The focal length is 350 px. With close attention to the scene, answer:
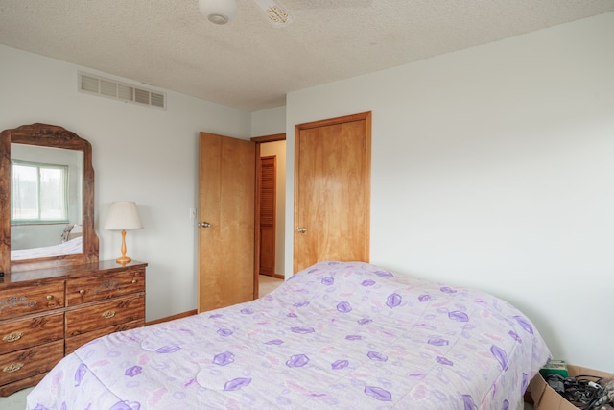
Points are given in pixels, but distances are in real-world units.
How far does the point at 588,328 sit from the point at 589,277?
323 mm

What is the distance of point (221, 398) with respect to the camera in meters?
1.20

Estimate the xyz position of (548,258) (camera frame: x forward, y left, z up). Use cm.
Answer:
(230, -158, -35)

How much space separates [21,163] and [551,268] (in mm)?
3882

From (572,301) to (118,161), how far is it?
3753 millimetres

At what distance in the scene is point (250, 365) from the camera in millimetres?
1455

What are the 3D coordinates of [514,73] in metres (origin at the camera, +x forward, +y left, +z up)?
(2.43, -1.43, 0.91)

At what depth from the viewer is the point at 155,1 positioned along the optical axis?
6.60ft

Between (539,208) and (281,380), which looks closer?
(281,380)

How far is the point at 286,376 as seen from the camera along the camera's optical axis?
53.6 inches

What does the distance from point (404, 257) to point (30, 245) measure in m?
2.97

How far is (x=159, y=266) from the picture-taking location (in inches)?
144

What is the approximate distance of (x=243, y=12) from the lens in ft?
6.95

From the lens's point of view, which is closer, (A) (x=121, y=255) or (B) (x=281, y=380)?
(B) (x=281, y=380)

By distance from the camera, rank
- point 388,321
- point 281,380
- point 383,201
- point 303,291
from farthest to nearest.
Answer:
1. point 383,201
2. point 303,291
3. point 388,321
4. point 281,380

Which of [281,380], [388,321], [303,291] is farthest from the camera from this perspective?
[303,291]

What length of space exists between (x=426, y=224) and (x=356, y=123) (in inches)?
43.7

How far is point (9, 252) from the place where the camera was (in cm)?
264

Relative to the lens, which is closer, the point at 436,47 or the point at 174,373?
the point at 174,373

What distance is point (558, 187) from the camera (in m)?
2.27

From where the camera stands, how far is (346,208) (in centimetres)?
327

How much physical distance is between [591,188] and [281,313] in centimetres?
206

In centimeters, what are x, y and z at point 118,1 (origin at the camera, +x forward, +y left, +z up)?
(202, 108, 117)
